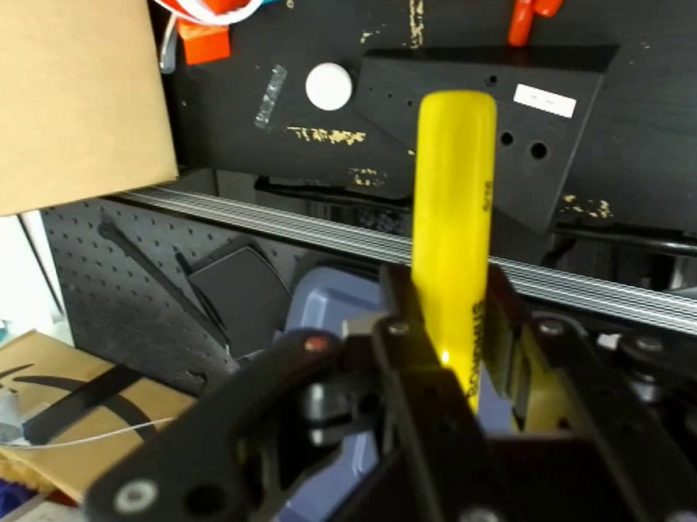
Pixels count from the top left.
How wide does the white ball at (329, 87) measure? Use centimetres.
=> 4.1 centimetres
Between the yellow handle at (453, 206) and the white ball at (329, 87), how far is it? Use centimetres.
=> 37.7 centimetres
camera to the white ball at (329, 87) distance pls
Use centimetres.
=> 50.0 centimetres
